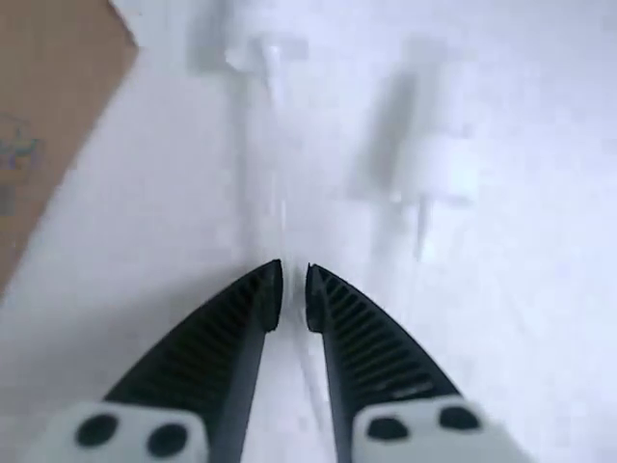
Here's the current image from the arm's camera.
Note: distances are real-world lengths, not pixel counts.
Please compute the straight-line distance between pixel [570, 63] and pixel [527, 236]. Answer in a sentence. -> They're about 7 cm apart.
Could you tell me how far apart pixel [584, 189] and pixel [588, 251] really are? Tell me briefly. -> roughly 2 cm
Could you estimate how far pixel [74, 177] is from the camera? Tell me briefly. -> 15 cm.
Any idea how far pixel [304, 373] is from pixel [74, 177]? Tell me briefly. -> Somewhere around 11 cm.
